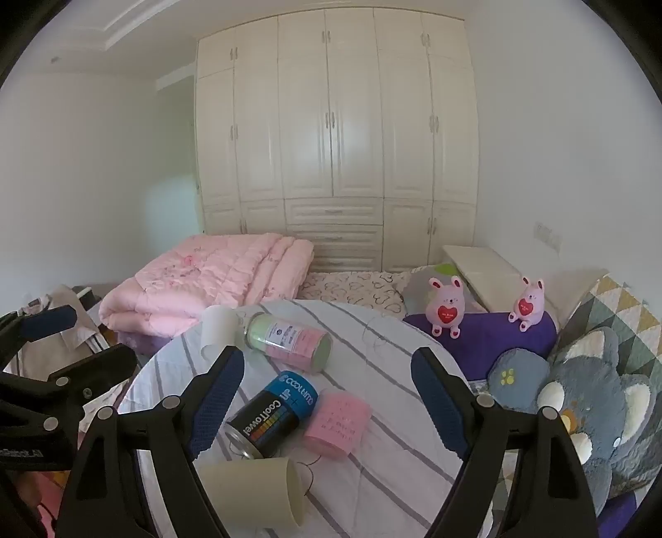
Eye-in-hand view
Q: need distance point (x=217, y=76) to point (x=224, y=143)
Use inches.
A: 26.5 in
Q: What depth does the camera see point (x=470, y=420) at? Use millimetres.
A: 65 mm
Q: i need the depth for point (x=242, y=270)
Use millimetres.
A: 1167 mm
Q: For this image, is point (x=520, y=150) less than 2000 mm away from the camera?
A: Yes
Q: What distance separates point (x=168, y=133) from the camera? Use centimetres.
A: 223.4 cm
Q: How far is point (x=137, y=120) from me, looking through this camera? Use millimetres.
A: 1741 mm
